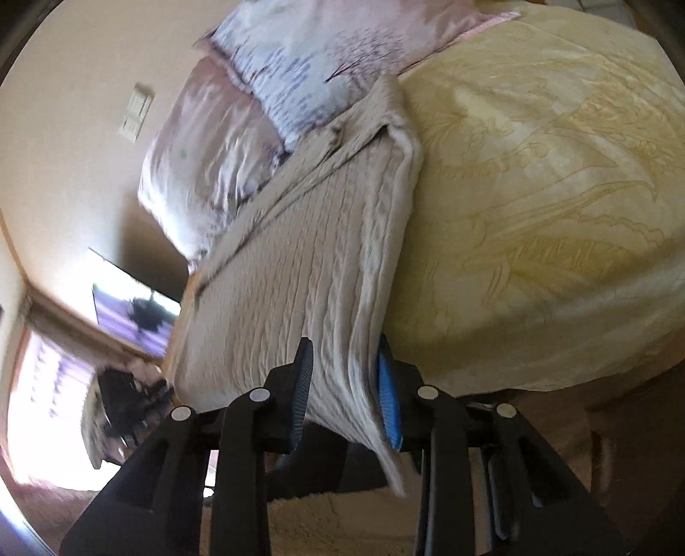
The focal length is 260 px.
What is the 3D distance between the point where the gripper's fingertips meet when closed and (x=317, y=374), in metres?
0.023

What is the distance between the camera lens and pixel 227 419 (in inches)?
2.51

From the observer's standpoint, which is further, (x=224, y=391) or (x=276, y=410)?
(x=224, y=391)

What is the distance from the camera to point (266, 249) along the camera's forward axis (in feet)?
0.950

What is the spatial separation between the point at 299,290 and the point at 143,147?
84.0 cm

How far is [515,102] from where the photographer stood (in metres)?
0.125

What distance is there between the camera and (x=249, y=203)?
1.679ft

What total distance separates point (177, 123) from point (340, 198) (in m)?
0.527

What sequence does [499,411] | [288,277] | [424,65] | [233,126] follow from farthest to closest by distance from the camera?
1. [233,126]
2. [424,65]
3. [288,277]
4. [499,411]

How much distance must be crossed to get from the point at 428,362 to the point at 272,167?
497mm

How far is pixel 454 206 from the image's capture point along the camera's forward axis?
0.425ft

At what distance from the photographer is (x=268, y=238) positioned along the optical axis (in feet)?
1.006

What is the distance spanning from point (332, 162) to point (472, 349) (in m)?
0.230

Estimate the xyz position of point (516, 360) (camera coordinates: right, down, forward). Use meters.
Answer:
(0.070, 0.034, 0.086)

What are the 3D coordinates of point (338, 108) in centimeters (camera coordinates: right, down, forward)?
(-0.7, -27.4, 36.1)

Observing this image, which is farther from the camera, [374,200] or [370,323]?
[374,200]

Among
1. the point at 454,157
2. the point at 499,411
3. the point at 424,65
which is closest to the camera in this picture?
the point at 499,411

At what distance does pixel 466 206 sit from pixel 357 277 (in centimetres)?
7.2

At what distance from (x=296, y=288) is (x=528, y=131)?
193 millimetres

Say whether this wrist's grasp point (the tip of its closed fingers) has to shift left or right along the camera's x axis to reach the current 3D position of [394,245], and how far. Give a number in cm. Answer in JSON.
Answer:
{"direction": "right", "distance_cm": 2.6}

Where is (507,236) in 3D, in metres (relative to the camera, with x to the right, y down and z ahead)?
(0.073, -0.018, 0.099)

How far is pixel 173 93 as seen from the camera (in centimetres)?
46.2

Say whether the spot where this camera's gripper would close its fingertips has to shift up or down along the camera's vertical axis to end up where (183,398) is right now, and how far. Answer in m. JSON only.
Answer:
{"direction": "down", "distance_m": 0.152}

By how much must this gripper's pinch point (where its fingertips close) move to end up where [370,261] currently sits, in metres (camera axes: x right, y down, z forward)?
(0.014, -0.045, 0.011)

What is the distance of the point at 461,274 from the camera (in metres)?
0.109

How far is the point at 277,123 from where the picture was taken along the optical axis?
413 mm

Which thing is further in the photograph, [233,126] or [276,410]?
[233,126]
